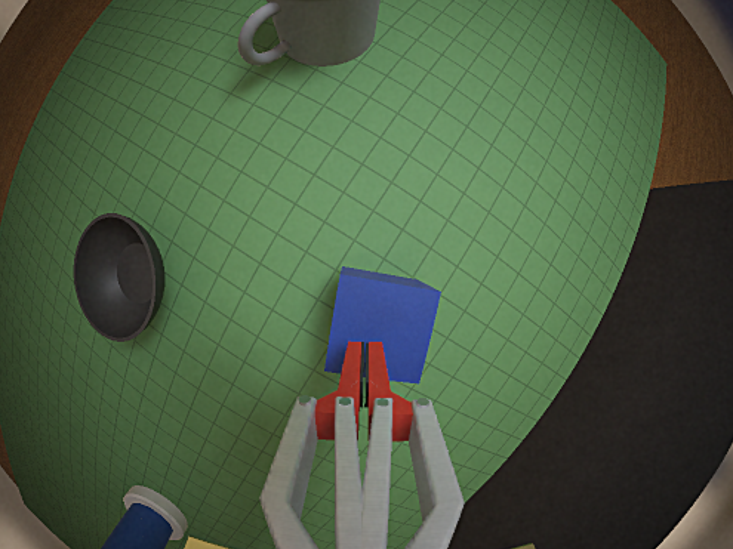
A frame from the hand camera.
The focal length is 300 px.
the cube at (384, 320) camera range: 16.5 centimeters
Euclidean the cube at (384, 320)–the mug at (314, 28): 19.4 centimeters
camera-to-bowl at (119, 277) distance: 20.1 centimeters
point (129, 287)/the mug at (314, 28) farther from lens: point (129, 287)
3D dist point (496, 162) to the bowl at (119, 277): 33.7 centimeters
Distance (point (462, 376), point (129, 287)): 29.8 centimeters
